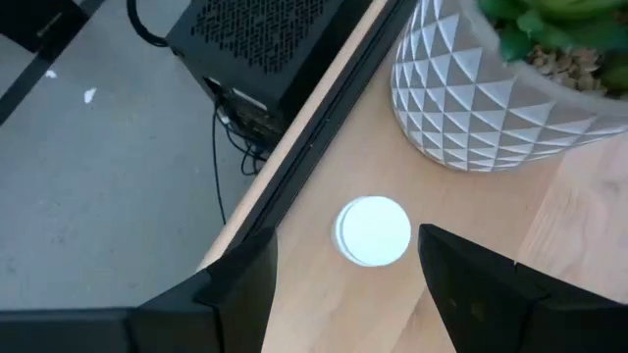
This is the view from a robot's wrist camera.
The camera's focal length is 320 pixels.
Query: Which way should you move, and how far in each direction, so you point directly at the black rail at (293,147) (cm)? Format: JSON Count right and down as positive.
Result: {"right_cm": -2.6, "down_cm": -0.2}
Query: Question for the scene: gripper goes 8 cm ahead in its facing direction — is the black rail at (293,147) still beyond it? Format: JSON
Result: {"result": true}
